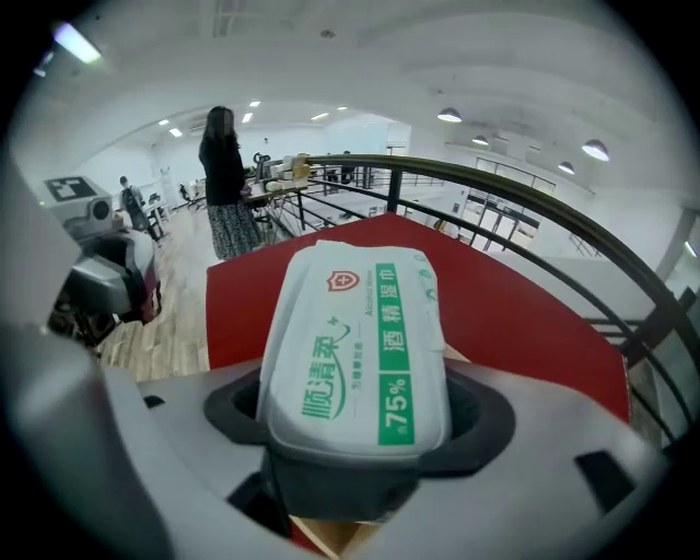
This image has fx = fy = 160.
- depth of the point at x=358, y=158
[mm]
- 951 millimetres
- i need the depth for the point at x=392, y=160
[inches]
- 30.2 inches
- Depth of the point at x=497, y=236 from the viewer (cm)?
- 57.4 centimetres
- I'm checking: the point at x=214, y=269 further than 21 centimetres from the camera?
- yes
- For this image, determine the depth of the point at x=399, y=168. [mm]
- 758 millimetres
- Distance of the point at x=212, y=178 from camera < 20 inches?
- no
